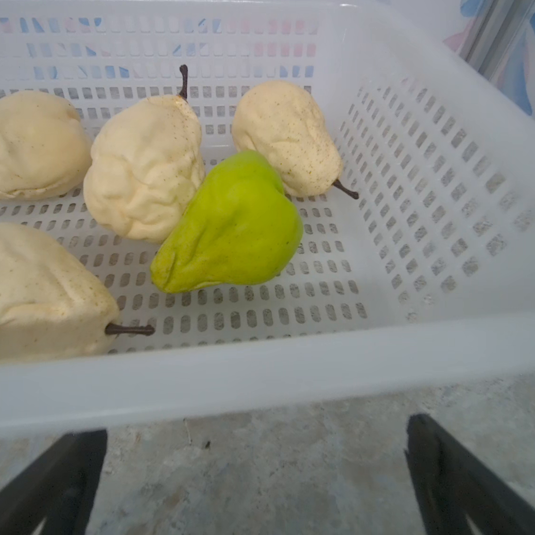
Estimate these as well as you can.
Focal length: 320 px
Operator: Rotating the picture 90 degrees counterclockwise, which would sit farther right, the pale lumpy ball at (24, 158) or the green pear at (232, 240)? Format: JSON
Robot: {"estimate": "the green pear"}
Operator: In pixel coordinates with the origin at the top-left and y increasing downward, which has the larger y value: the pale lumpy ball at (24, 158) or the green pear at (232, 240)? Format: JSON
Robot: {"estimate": "the green pear"}
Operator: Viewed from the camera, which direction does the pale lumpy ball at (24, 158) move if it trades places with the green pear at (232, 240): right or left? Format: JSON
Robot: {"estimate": "right"}
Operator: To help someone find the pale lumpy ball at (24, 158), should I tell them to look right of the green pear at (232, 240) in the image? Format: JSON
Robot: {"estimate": "no"}
